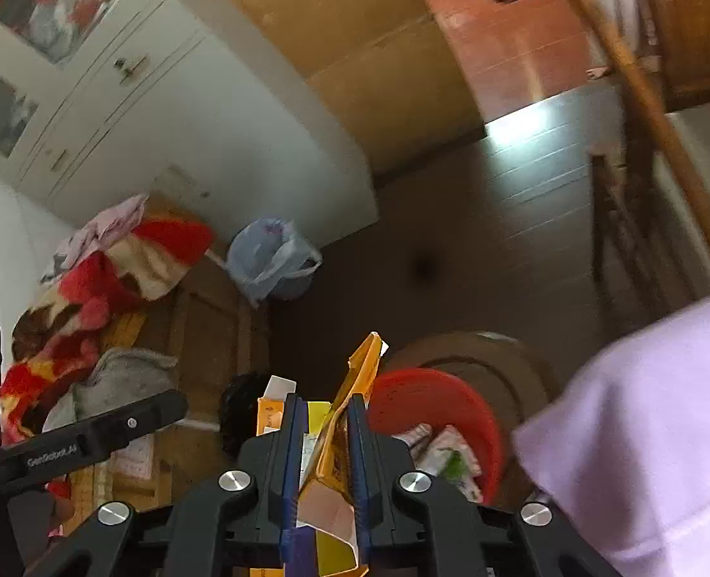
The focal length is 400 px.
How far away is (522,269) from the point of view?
1.036 m

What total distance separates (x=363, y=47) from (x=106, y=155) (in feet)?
3.000

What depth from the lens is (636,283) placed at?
0.579 metres

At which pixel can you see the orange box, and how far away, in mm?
[334,447], 107 mm

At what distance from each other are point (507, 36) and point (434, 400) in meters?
2.308

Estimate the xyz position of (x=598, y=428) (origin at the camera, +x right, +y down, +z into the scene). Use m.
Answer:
(0.124, 0.068, 0.161)

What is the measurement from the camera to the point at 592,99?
121.7cm

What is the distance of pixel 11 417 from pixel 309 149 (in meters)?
1.040

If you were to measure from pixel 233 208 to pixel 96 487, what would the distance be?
92.9 cm

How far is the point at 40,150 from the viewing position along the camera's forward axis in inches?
33.45

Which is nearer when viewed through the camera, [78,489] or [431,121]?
[78,489]

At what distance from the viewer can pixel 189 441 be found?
2.819ft

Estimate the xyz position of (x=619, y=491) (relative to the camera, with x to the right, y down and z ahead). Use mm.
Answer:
(129, 94, 138)

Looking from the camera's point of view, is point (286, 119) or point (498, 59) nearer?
point (286, 119)

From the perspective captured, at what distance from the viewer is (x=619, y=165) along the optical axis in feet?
1.808

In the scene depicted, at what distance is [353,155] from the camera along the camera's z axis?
55.71 inches

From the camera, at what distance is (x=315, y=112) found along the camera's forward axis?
120.9cm

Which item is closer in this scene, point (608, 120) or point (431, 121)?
point (608, 120)
